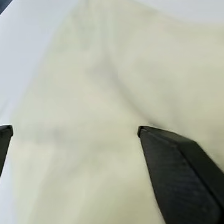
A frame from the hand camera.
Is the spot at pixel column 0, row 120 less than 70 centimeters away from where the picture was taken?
yes
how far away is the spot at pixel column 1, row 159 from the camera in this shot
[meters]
0.083 meters
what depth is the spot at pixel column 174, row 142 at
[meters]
0.077 meters
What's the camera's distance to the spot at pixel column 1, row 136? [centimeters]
8.2 centimeters
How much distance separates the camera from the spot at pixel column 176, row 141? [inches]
3.0 inches
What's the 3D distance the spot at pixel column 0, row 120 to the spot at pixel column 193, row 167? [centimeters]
32.9 centimeters
